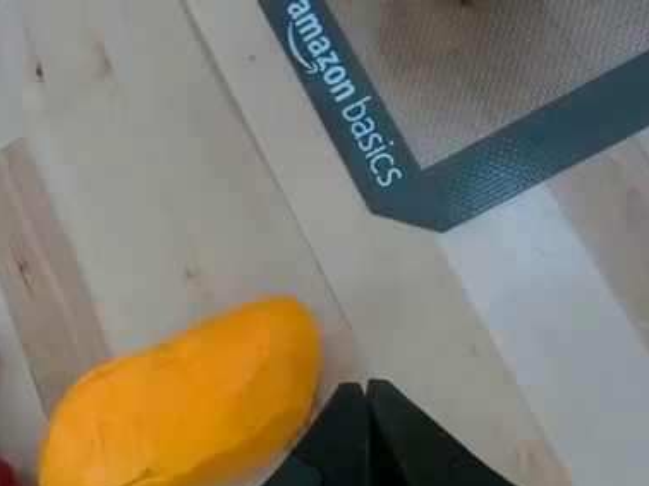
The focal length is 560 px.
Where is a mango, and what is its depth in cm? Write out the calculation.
Position in the image: (181, 413)
Opposite edges: (39, 479), (320, 359)
Size in the image = sqrt((320 - 39)^2 + (479 - 359)^2) = 306 px
Real size ≈ 10.2 cm
Depth = focal length * real size / size in the image = 560 * 10.2 / 306 = 18.7 cm
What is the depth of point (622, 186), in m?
0.197
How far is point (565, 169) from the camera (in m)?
0.202
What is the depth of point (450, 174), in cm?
21.1
